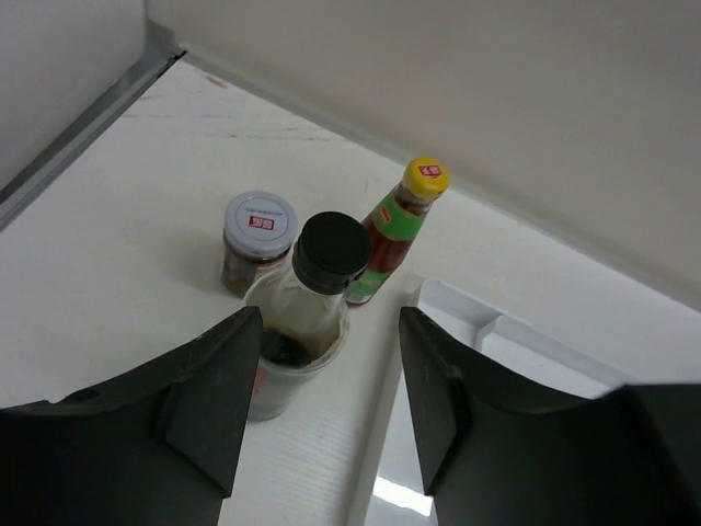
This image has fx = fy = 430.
- How much left-right adjustment before the fingers are lined up with the jar at column 259, row 219? [m]
- 0.065 m to the left.
- Depth to the jar at column 259, row 219, please. [m]
- About 0.358 m.
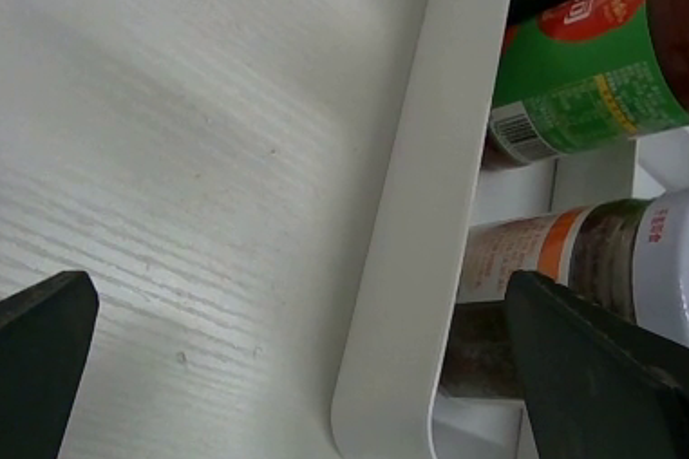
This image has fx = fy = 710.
- How much left-right adjustment before the fingers are lined up with the jar at column 677, row 262? [m]
- 0.092 m to the right.
- Depth to the jar at column 677, row 262, please. [m]
- About 0.170 m.
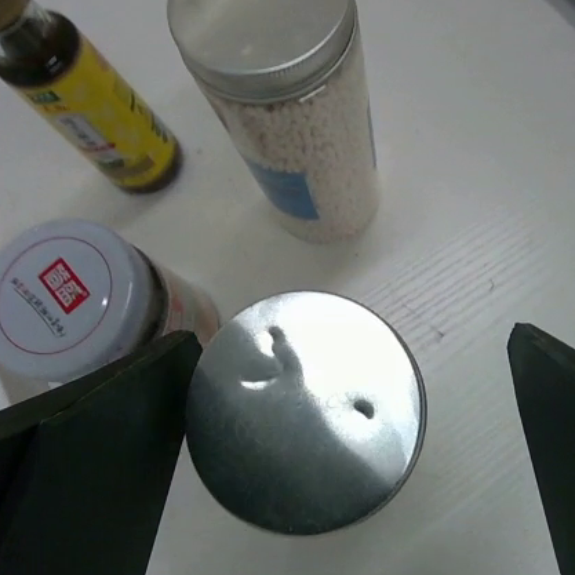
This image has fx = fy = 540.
- How much left-right adjustment before the fingers are lined up with the short silver-lidded jar at column 308, row 399? [m]
- 0.009 m to the left.
- Depth to the short silver-lidded jar at column 308, row 399, please. [m]
- About 0.120 m.
